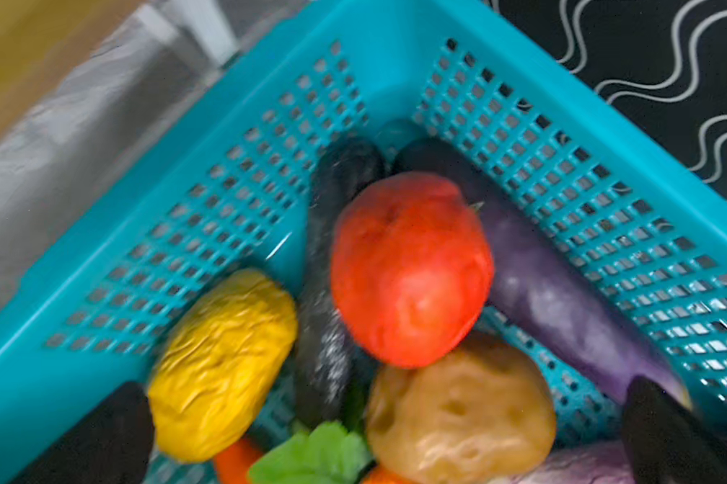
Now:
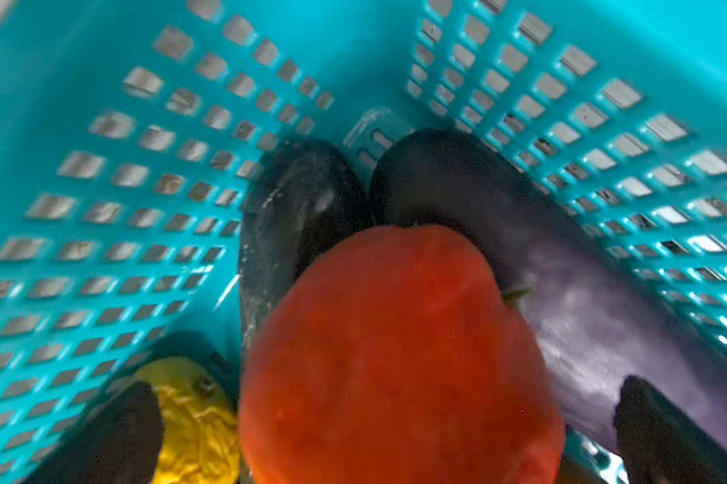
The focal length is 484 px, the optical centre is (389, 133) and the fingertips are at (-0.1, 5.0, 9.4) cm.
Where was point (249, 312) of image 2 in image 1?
[317, 229]
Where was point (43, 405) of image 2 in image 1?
[191, 269]
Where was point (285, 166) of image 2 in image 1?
[346, 147]
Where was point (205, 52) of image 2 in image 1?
[329, 75]
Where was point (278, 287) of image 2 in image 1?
[336, 210]
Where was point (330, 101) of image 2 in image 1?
[369, 117]
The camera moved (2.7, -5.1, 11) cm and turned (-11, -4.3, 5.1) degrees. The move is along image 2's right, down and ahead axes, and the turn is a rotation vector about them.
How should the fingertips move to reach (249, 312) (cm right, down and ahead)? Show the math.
Match in image 1: (317, 229)
Lens distortion: small
Without the rotation = (317, 229) rotated by (11, 4.3, -5.1) degrees = (359, 139)
Shift in y = 139 - 312 = -173 px
Pixels from centre = 139 - 133 = 6 px
Depth = (focal length × move down - pixels from centre × move ahead) / shift = (484 × (-5.1) - 6 × 11) / (-173) = (-2468.4 - 66) / (-173) = -2534.4 / (-173) = 14.6 cm
Right of the camera ≈ -4.2 cm
Down from the camera ≈ 5.1 cm
Offset = (right, down, depth) - fingertips = (-4.2, 5.1, 14.6) - (-0.1, 5.0, 9.4) = (-4.1, 0.1, 5.2) cm
Would closing now pinch that exact spot? no
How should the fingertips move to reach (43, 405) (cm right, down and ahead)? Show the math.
Match in image 1: (191, 269)
Lens distortion: small
Without the rotation = (191, 269) rotated by (11, 4.3, -5.1) degrees = (247, 185)
Shift in y = 185 - 405 = -220 px
Pixels from centre = 185 - 133 = 52 px
Depth = (focal length × move down - pixels from centre × move ahead) / shift = (484 × (-5.1) - 52 × 11) / (-220) = (-2468.4 - 572) / (-220) = -3040.4 / (-220) = 13.8 cm
Right of the camera ≈ -9.9 cm
Down from the camera ≈ 7.3 cm
Offset = (right, down, depth) - fingertips = (-9.9, 7.3, 13.8) - (-0.1, 5.0, 9.4) = (-9.8, 2.3, 4.4) cm
Would closing now pinch that exact spot? no
